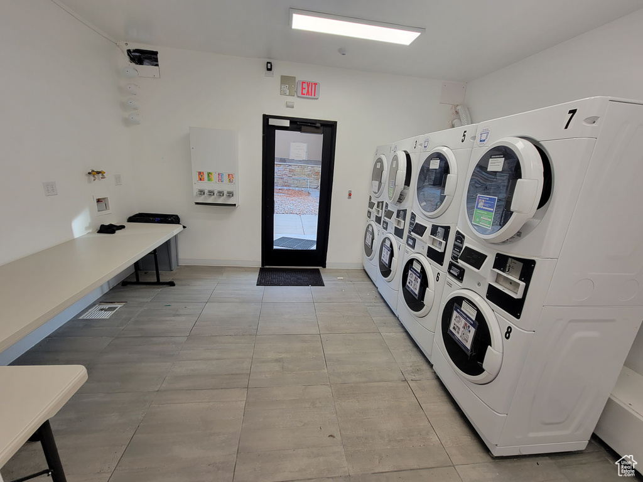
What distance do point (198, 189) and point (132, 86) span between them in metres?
1.43

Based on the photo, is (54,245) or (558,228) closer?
(558,228)

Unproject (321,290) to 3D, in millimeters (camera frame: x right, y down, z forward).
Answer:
(-4, 668, 3525)

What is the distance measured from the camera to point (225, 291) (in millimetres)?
3314

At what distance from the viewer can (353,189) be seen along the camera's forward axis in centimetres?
400

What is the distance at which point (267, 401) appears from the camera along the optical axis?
184 cm

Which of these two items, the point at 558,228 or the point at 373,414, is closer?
the point at 558,228

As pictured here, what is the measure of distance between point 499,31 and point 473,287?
2343 millimetres

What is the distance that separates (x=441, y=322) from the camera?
6.59 feet

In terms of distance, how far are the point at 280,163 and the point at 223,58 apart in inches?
57.6

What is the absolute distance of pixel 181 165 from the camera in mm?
3604

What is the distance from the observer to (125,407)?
5.69ft

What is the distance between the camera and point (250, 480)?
54.2 inches

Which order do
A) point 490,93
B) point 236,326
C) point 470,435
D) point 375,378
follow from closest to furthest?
point 470,435 < point 375,378 < point 236,326 < point 490,93

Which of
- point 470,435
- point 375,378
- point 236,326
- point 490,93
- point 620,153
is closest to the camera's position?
point 620,153

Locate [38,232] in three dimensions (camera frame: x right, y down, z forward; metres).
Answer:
(-2.41, -0.07, 2.22)

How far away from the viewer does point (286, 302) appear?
314cm

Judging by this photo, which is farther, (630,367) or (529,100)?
(529,100)

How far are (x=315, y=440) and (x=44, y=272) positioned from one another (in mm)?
2211

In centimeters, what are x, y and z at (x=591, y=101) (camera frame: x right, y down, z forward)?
(112, -58, 108)

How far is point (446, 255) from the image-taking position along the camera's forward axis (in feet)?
6.60

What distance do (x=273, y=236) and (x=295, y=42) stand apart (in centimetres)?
247

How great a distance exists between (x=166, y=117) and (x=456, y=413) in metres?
4.45
